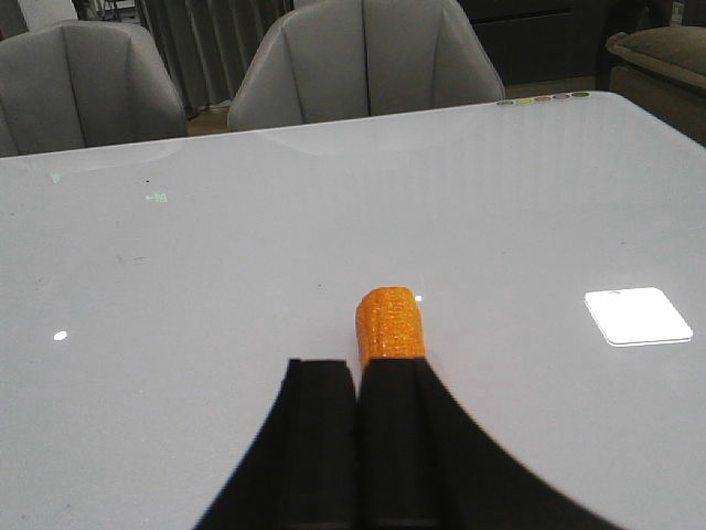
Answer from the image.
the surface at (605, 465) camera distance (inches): 11
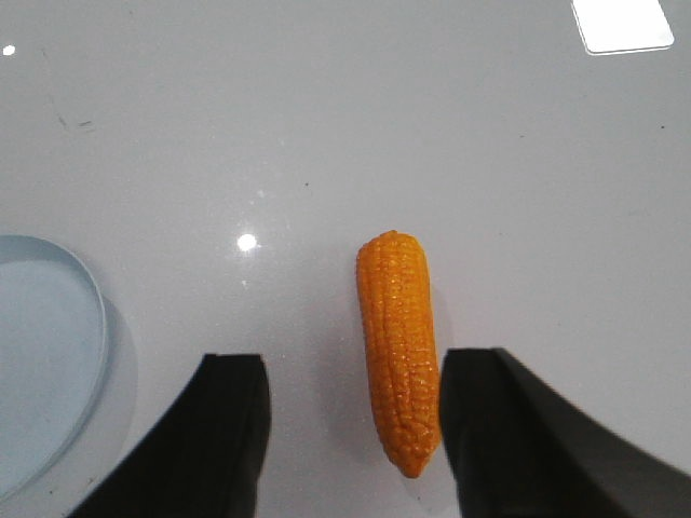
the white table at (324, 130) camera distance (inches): 16
